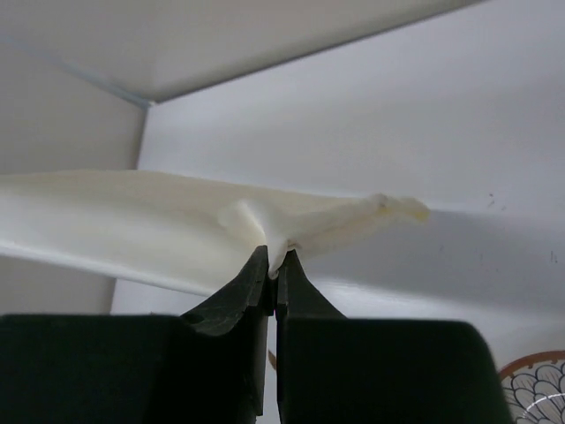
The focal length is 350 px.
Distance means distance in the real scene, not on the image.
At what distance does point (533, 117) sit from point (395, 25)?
268 mm

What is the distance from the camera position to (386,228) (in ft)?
1.612

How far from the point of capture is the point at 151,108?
3.042ft

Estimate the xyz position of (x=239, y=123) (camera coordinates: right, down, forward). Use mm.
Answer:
(-104, -178, 714)

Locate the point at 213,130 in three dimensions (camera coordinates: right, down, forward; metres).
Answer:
(-0.169, -0.173, 0.757)

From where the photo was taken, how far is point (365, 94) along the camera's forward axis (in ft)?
1.835

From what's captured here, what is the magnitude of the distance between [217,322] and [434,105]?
505 mm

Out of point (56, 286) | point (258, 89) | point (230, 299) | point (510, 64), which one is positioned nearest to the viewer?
point (230, 299)

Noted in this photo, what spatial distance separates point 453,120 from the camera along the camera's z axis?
0.472 m

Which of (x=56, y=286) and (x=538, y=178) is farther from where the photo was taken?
(x=56, y=286)

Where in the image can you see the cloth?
(132, 221)

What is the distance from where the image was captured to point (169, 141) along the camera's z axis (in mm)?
846

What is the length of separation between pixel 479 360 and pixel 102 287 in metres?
0.957

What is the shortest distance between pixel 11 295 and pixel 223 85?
2.026ft

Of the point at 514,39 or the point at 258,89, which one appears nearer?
the point at 514,39

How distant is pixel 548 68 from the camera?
16.66 inches

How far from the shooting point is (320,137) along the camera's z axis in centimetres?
59.0

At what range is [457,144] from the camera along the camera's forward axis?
462mm
